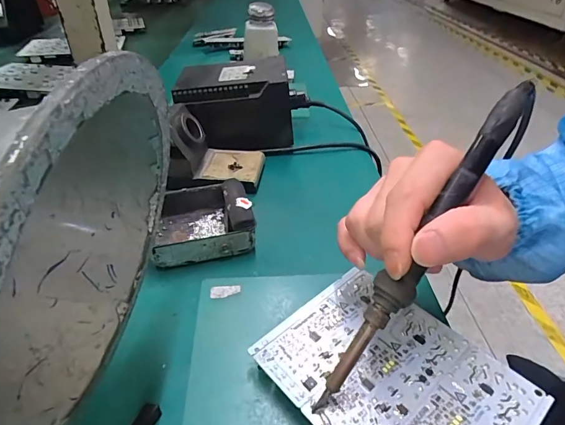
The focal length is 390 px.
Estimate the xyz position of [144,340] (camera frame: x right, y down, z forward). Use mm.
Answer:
(-95, 89, 266)

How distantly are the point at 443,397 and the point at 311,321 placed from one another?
3.39 inches

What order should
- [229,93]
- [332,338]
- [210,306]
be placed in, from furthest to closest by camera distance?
[229,93] > [210,306] > [332,338]

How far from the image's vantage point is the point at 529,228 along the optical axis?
243mm

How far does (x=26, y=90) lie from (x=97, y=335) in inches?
23.20

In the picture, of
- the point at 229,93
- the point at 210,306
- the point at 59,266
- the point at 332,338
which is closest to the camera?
the point at 59,266

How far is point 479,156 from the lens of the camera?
20.5cm

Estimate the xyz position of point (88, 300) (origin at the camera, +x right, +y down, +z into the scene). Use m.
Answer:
(-0.114, 0.052, 0.225)

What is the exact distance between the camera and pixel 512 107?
0.669 feet

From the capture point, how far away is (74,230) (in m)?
0.22

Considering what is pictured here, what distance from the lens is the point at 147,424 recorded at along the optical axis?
0.22m

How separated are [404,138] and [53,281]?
2288 millimetres

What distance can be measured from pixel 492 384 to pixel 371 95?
2554 mm

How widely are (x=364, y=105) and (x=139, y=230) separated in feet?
8.04

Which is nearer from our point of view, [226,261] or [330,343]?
[330,343]

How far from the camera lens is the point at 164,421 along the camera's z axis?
0.22m

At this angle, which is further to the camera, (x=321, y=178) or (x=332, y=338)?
(x=321, y=178)

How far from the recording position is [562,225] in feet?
0.77

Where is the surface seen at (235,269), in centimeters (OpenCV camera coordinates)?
(-3.9, 4.7, 31.9)

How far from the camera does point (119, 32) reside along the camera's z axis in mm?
1006

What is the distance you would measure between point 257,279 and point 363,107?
236.9 centimetres

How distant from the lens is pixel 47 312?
209mm

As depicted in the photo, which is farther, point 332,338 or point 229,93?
point 229,93
